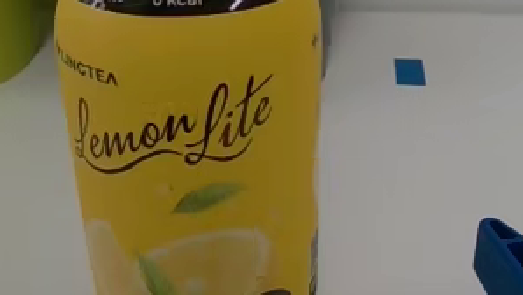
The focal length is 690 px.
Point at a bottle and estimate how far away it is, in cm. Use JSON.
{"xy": [195, 171], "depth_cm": 14.4}
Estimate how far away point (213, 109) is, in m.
0.138
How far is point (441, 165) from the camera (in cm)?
35.9
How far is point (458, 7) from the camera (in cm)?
54.8
